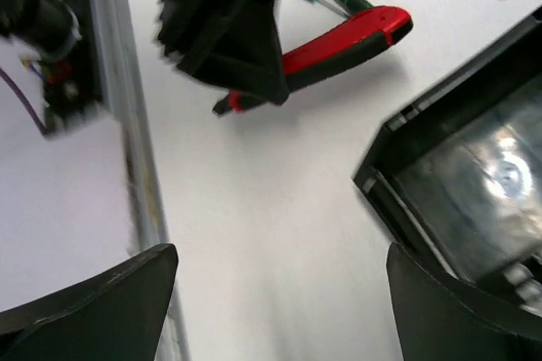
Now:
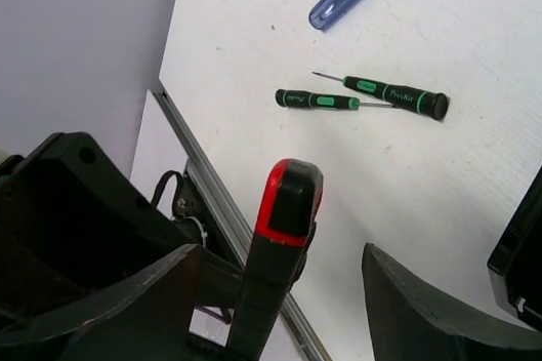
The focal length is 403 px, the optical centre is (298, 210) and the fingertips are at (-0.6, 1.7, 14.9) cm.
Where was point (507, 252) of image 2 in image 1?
[401, 118]
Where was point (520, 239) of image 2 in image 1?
[414, 112]
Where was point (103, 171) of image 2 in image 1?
out of view
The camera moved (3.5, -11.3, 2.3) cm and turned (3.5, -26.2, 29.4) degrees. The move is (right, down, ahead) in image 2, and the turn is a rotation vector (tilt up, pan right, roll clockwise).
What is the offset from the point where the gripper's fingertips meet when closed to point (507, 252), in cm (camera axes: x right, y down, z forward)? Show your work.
In image 1: (401, 118)
Lens distortion: small
Corrected for the turn = (401, 118) rotated by (-3.5, 26.2, -29.4) degrees = (554, 26)
Shift in y = 26 - 252 = -226 px
Pixels from centre = 26 - 210 = -184 px
Depth = (focal length * move down - pixels from centre * move ahead) / shift = (403 * (-11.3) - (-184) * 2.3) / (-226) = (-4553.9 - (-423.2)) / (-226) = -4130.7 / (-226) = 18.3 cm
Right of the camera = (x - centre x) * depth / focal length = (507 - 298) * 18.3 / 403 = 9.5 cm
Down from the camera = (y - centre y) * depth / focal length = (252 - 210) * 18.3 / 403 = 1.9 cm
Offset = (right, down, depth) - fingertips = (9.5, 1.9, 18.3) - (-0.6, 1.7, 14.9) = (10.1, 0.2, 3.4) cm
Between the fingers? no
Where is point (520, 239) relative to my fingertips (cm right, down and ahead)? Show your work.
In image 1: (414, 112)
Lens distortion: small
Corrected for the turn = (414, 112) rotated by (-3.5, 26.2, -29.4) degrees = (567, 10)
Shift in y = 10 - 239 = -229 px
Pixels from centre = 10 - 210 = -200 px
Depth = (focal length * move down - pixels from centre * move ahead) / shift = (403 * (-11.3) - (-200) * 2.3) / (-229) = (-4553.9 - (-460)) / (-229) = -4093.9 / (-229) = 17.9 cm
Right of the camera = (x - centre x) * depth / focal length = (520 - 298) * 17.9 / 403 = 9.9 cm
Down from the camera = (y - centre y) * depth / focal length = (239 - 210) * 17.9 / 403 = 1.3 cm
Offset = (right, down, depth) - fingertips = (9.9, 1.3, 17.9) - (-0.6, 1.7, 14.9) = (10.5, -0.4, 3.0) cm
Between the fingers? no
